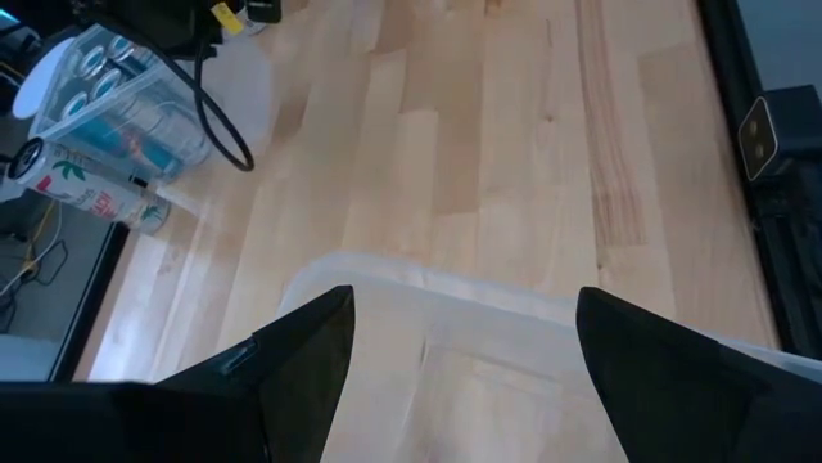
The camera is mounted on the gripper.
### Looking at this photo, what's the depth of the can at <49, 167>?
447 mm

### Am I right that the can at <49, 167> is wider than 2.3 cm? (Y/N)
Y

